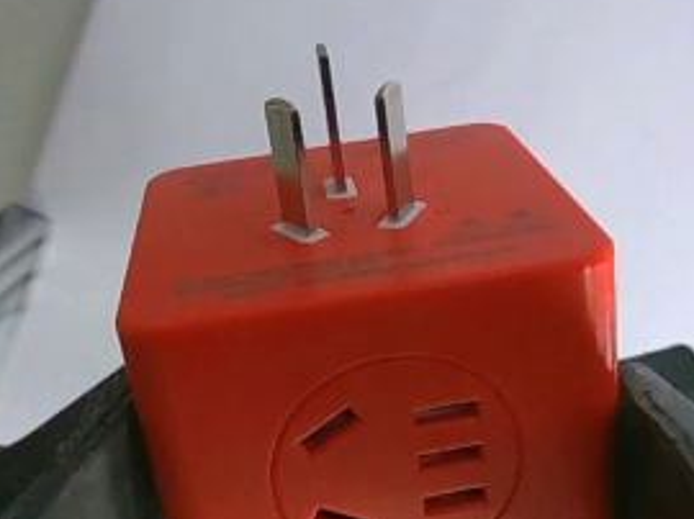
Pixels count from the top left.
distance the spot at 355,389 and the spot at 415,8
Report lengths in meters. 0.551 m
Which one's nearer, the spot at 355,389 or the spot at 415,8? The spot at 355,389
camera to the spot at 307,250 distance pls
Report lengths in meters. 0.123 m
